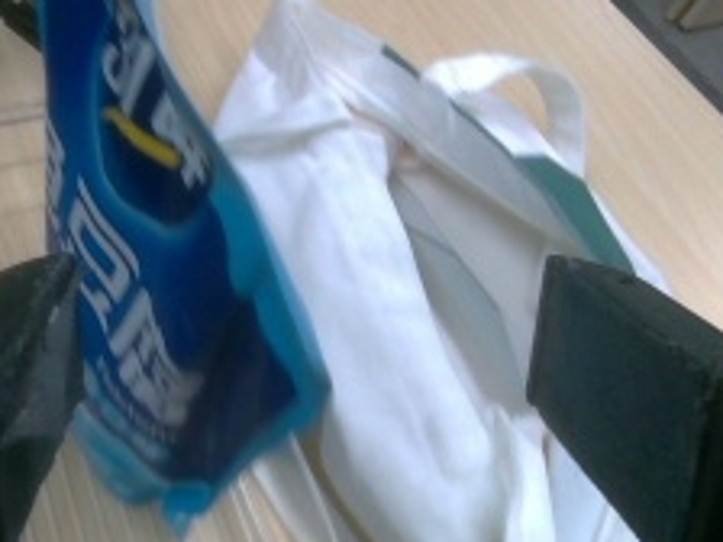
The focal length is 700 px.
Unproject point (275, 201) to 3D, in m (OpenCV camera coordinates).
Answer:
(-0.044, -0.035, 0.354)

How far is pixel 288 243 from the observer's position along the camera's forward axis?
0.34 meters

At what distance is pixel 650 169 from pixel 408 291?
272mm

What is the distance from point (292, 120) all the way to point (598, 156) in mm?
246

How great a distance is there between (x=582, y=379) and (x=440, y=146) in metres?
0.30

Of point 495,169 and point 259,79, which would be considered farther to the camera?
point 259,79

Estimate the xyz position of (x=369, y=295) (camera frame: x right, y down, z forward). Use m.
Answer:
(0.002, 0.011, 0.326)

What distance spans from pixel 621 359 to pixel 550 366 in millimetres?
15

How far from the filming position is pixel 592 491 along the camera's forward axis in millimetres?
334

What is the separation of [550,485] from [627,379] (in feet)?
0.86

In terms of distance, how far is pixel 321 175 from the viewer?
36.3 centimetres

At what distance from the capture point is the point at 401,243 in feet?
1.12

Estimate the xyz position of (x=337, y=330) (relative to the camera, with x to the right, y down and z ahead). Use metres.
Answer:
(-0.012, 0.027, 0.319)

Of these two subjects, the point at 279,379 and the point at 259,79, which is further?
the point at 259,79

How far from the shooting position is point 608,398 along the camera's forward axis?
91mm

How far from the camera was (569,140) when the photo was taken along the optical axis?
471 mm

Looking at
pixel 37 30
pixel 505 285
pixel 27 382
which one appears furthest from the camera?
pixel 505 285

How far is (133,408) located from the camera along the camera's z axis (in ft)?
0.69

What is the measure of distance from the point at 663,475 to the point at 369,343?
9.34 inches

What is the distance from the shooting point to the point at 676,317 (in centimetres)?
8.8

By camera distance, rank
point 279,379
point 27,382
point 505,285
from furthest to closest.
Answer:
point 505,285
point 279,379
point 27,382

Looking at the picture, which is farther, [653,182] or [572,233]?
[653,182]

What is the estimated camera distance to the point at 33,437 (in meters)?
0.08
